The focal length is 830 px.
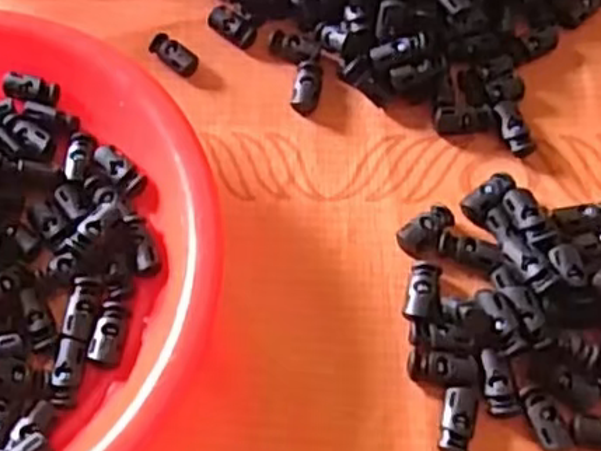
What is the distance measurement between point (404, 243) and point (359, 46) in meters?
0.104

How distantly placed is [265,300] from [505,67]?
17.2cm

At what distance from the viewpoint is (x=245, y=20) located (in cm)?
43.8

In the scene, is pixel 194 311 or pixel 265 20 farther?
pixel 265 20

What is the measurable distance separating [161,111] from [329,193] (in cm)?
9.0

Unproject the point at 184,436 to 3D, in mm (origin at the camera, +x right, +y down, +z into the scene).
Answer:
(-46, 84, 328)

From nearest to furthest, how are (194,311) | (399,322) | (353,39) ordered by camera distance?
(194,311), (399,322), (353,39)

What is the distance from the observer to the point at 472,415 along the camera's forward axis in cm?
34.9

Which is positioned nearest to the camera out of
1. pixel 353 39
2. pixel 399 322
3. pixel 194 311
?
pixel 194 311

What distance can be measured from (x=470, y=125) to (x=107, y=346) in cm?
20.5

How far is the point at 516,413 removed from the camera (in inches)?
13.84

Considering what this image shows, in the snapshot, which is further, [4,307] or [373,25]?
[373,25]

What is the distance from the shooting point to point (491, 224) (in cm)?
39.0

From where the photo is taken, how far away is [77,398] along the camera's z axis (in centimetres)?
33.0

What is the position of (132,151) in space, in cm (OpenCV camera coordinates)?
(-7.8, -3.4, 37.9)

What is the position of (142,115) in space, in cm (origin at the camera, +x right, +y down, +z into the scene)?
(-7.4, -5.1, 38.0)

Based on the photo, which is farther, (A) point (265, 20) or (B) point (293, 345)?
(A) point (265, 20)

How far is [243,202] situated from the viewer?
15.46 inches

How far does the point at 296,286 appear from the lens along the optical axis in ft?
1.234

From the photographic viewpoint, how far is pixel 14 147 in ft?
1.220

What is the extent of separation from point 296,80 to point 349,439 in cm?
18.0

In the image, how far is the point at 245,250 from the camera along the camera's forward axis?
37.9cm

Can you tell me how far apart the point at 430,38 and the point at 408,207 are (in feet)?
0.301
